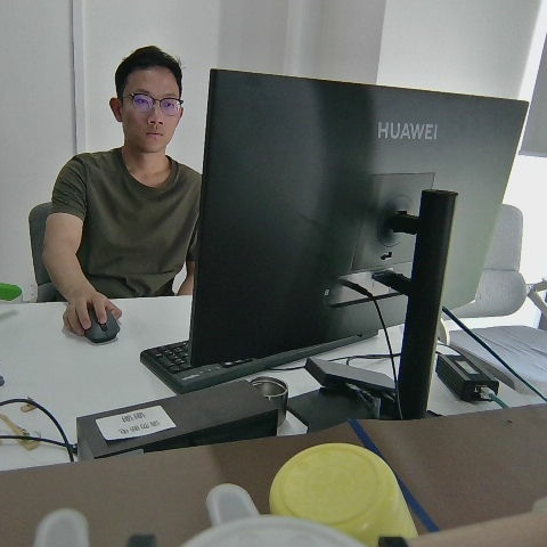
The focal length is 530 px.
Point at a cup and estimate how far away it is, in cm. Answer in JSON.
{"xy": [337, 484], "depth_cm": 23.2}
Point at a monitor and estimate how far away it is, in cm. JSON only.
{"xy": [312, 160], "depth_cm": 56.8}
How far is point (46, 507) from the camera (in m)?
0.420
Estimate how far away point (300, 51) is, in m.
1.958
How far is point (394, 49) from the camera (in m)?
1.732
